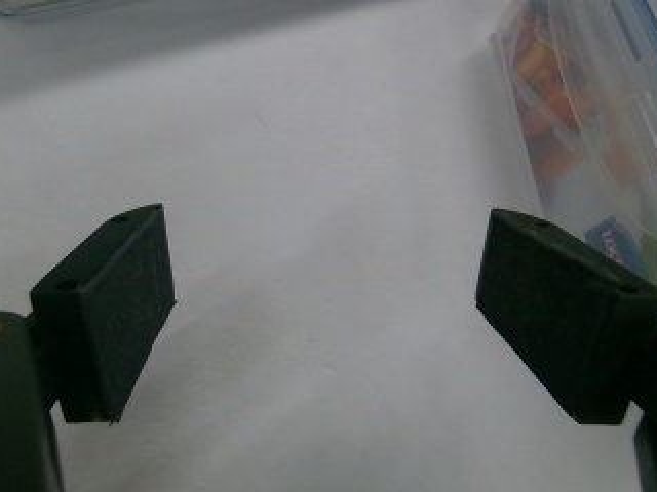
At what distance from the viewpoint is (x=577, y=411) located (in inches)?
3.27

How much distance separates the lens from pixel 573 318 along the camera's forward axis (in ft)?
0.273

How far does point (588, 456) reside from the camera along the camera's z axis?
152mm

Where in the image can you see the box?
(612, 124)

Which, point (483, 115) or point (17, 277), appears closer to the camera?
point (17, 277)

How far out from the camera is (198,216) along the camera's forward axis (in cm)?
15.0

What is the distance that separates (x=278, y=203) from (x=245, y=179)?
0.050 feet

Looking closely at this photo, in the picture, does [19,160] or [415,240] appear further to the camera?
[415,240]

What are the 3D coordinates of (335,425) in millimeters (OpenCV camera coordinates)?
(2, 53, 131)

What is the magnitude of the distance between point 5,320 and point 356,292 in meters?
0.107

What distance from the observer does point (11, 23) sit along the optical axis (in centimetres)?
16.4

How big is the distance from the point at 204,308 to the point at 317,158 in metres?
0.076

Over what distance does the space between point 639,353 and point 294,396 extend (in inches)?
3.39

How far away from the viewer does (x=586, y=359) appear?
0.264 feet

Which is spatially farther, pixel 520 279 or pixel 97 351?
pixel 520 279

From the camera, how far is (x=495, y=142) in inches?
8.41

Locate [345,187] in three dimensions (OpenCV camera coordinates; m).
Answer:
(0.006, -0.023, 0.175)

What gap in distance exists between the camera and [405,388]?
0.471 ft
